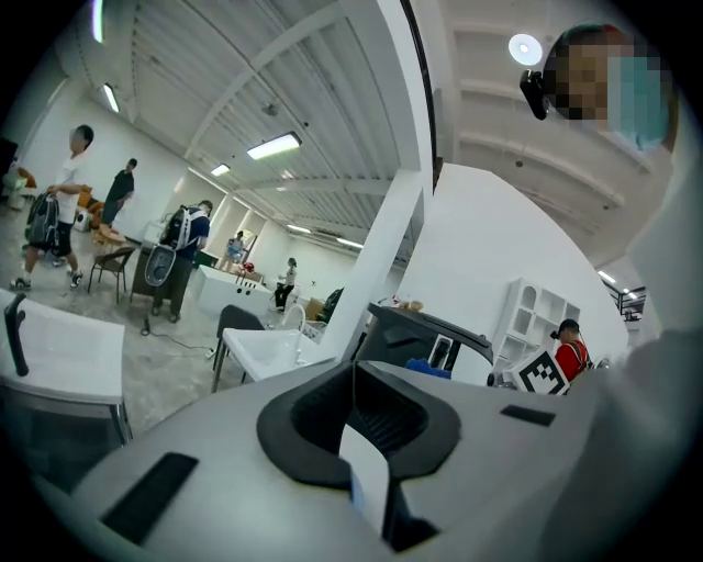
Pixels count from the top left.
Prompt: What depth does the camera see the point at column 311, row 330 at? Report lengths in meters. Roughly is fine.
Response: approx. 1.7 meters

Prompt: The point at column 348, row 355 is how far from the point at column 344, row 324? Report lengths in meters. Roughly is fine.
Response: approx. 0.3 meters

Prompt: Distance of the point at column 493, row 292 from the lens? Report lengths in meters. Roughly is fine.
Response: approx. 1.7 meters

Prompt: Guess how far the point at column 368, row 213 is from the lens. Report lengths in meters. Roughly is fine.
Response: approx. 3.2 meters

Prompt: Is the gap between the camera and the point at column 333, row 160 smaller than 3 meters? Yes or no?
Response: yes

